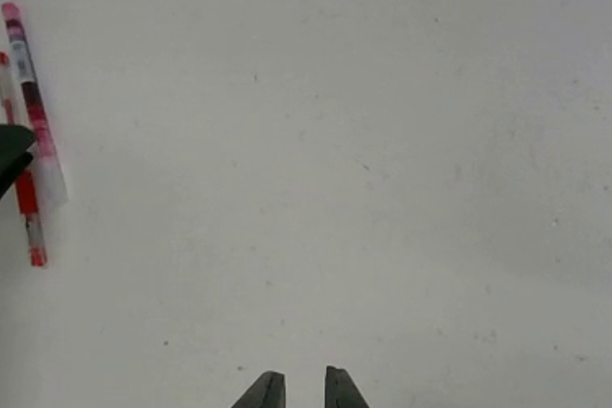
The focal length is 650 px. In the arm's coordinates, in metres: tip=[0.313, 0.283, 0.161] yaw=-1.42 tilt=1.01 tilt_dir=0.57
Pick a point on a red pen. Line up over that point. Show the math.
Red pen: at (25, 185)
Where the gripper would land: (499, 348)
Offset right in the picture ≈ -0.308 m
Offset up in the picture ≈ 0.100 m
Picture right, in the arm's axes = (cos(yaw), sin(yaw)) = (cos(-1.42), sin(-1.42)) = (0.150, -0.989)
Picture up, in the arm's axes = (-sin(yaw), cos(yaw)) = (0.989, 0.150)
Move = offset right × picture right + offset up × picture up = -0.308 × (0.150, -0.989) + 0.100 × (0.989, 0.150) = (0.053, 0.320) m
Target = tip + move = (0.313, 0.283) + (0.053, 0.320) = (0.366, 0.603) m
Distance to move = √(0.053² + 0.320²) = 0.324 m
Already lined up (within 0.02 m)? 0.324 ≥ 0.02, so no
